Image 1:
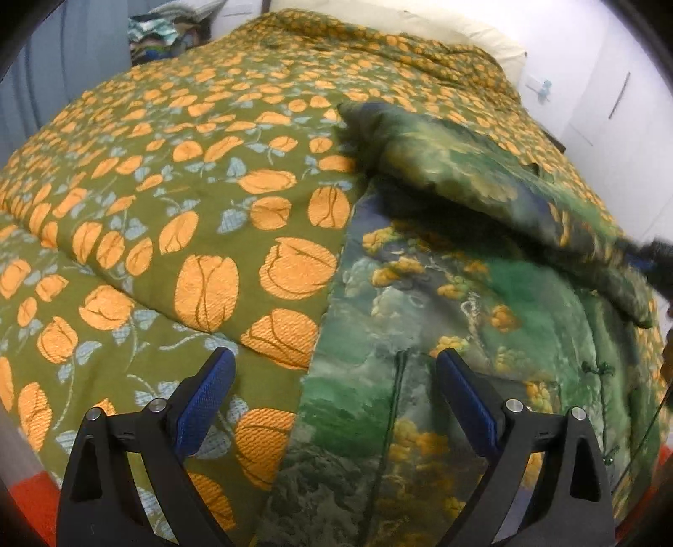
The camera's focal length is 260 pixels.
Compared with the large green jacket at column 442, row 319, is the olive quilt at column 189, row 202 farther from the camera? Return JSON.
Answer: {"estimate": true}
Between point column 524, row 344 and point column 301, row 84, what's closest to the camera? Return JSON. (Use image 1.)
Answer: {"estimate": "point column 524, row 344"}
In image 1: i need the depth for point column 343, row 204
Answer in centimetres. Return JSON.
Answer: {"estimate_cm": 19.7}
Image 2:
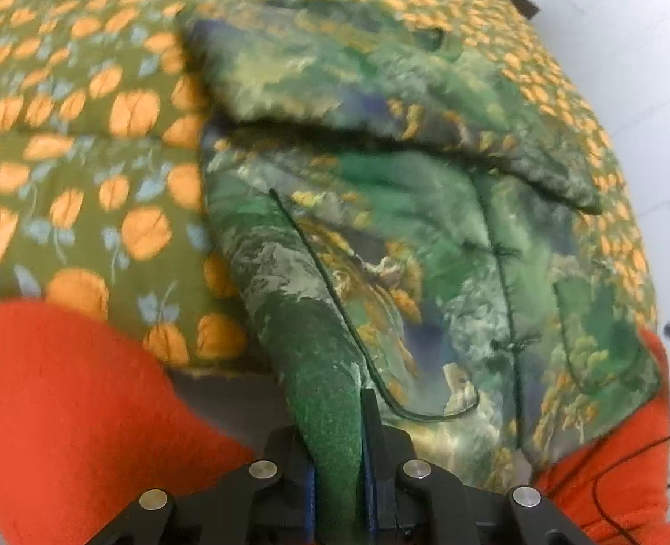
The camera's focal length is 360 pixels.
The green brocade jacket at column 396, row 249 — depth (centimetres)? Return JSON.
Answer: {"estimate_cm": 28.0}
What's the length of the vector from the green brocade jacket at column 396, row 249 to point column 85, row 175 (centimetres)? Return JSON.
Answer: {"estimate_cm": 25.0}
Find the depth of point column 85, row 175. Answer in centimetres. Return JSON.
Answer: {"estimate_cm": 21.3}
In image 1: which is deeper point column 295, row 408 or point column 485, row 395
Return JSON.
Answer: {"estimate": "point column 295, row 408"}
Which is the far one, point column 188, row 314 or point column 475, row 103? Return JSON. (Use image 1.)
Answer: {"estimate": "point column 475, row 103"}
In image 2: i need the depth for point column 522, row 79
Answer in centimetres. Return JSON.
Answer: {"estimate_cm": 56.7}
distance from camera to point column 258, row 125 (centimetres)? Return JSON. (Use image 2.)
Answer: {"estimate_cm": 27.1}
